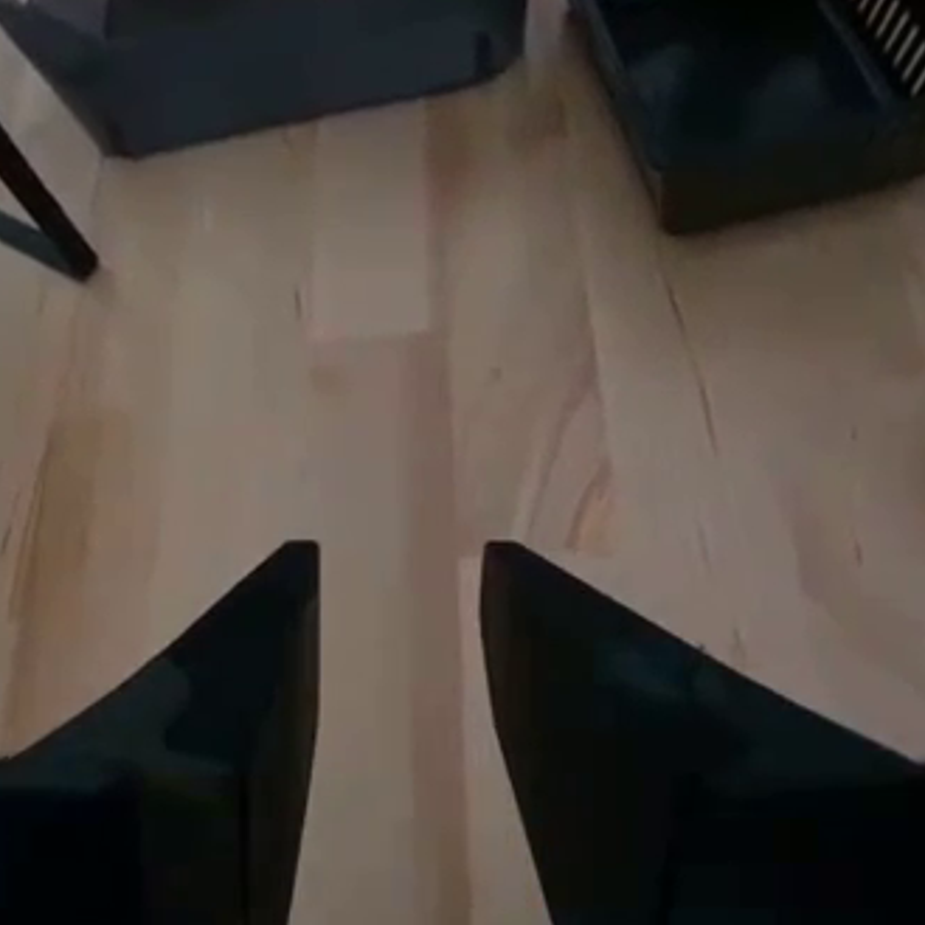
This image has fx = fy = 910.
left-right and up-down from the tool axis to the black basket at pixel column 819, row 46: 16.3 cm right; 7.5 cm up
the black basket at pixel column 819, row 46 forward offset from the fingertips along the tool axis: 25.2 cm
